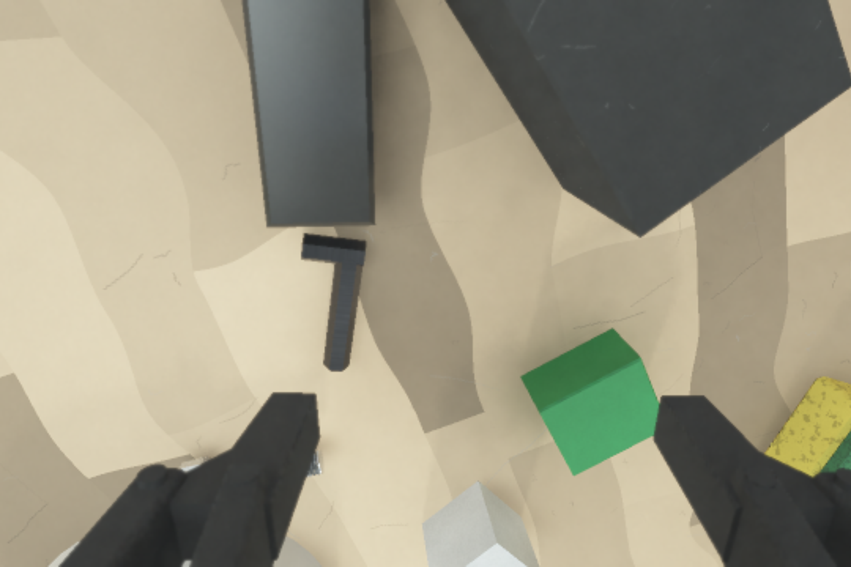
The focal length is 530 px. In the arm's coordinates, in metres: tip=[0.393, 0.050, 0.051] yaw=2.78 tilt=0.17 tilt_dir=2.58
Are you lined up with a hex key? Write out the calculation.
Hex key: at (341, 292)
Going straight down, the gripper lands at: (446, 308)
Error right in the picture: about -0.032 m
Error up in the picture: about 0.010 m
Picture right, in the arm's axes = (cos(yaw), sin(yaw)) = (cos(2.78), sin(2.78)) = (-0.935, 0.354)
Picture up, in the arm's axes = (-sin(yaw), cos(yaw)) = (-0.354, -0.935)
Move = error right * picture right + error up * picture up = -0.032 * (-0.935, 0.354) + 0.010 * (-0.354, -0.935) = (0.026, -0.021) m
New position = tip + move = (0.393, 0.050) + (0.026, -0.021) = (0.419, 0.029) m
Distance to move = sqrt(0.026^2 + (-0.021)^2) = 0.033 m
Lined up (within 0.02 m)? 0.033 >= 0.02, so no
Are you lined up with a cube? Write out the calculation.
Cube: at (478, 533)
Going straight down, the gripper lands at: (446, 308)
Error right in the picture: about 0.009 m
Error up in the picture: about -0.077 m
Picture right, in the arm's axes = (cos(yaw), sin(yaw)) = (cos(2.78), sin(2.78)) = (-0.935, 0.354)
Picture up, in the arm's axes = (-sin(yaw), cos(yaw)) = (-0.354, -0.935)
Move = error right * picture right + error up * picture up = 0.009 * (-0.935, 0.354) + (-0.077) * (-0.354, -0.935) = (0.019, 0.075) m
New position = tip + move = (0.393, 0.050) + (0.019, 0.075) = (0.412, 0.125) m
Distance to move = sqrt(0.019^2 + 0.075^2) = 0.077 m
Lined up (within 0.02 m)? 0.077 >= 0.02, so no
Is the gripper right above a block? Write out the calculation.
Block: at (594, 400)
Going straight down, the gripper lands at: (446, 308)
Error right in the picture: about 0.045 m
Error up in the picture: about -0.026 m
Picture right, in the arm's axes = (cos(yaw), sin(yaw)) = (cos(2.78), sin(2.78)) = (-0.935, 0.354)
Picture up, in the arm's axes = (-sin(yaw), cos(yaw)) = (-0.354, -0.935)
Move = error right * picture right + error up * picture up = 0.045 * (-0.935, 0.354) + (-0.026) * (-0.354, -0.935) = (-0.033, 0.040) m
New position = tip + move = (0.393, 0.050) + (-0.033, 0.040) = (0.360, 0.090) m
Distance to move = sqrt((-0.033)^2 + 0.040^2) = 0.052 m
Lined up (within 0.02 m)? 0.052 >= 0.02, so no
